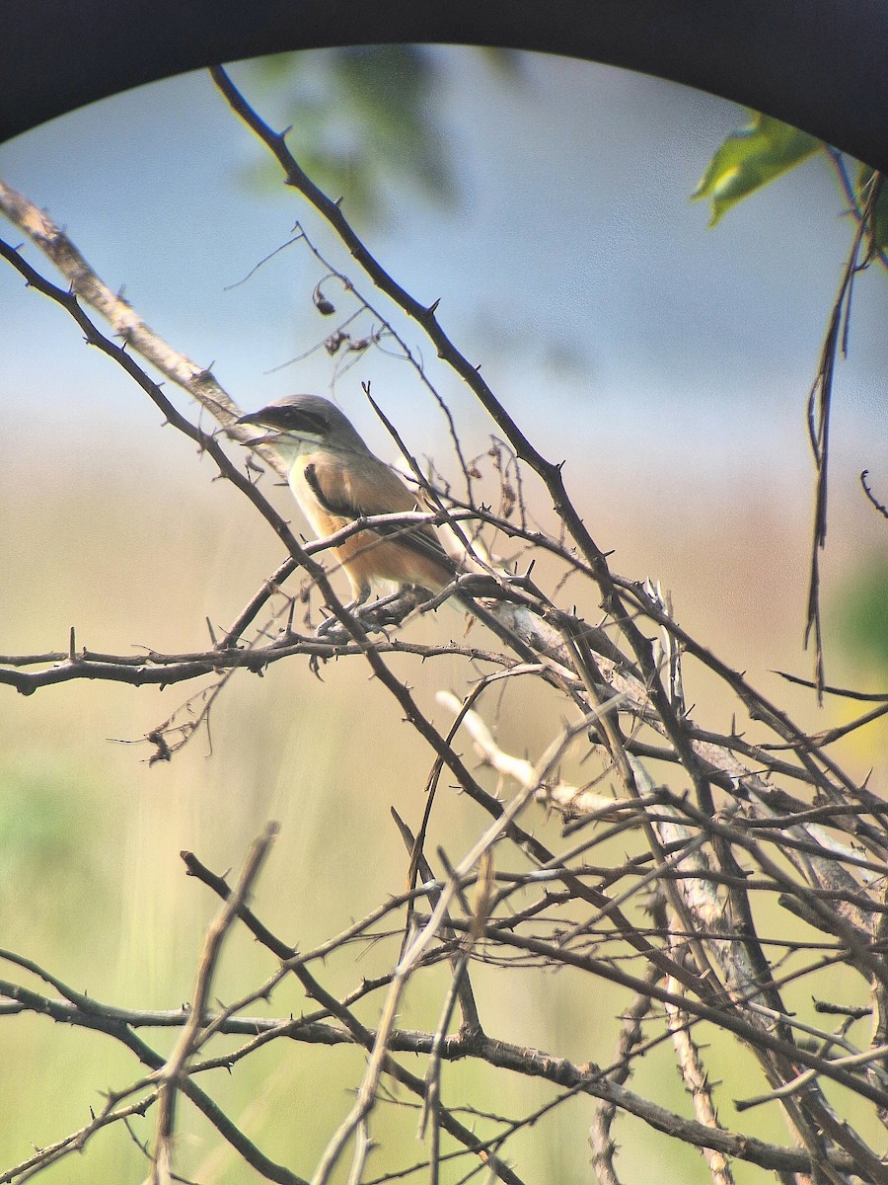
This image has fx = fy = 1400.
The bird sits 19.8 in from the camera.
